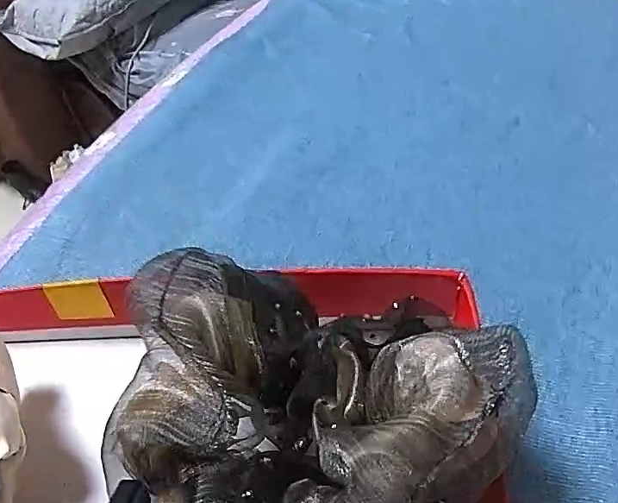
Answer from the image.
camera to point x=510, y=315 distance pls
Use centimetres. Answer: 17.9 cm.
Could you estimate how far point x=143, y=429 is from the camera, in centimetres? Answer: 10.5 cm.
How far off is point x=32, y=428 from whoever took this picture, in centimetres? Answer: 16.4 cm.
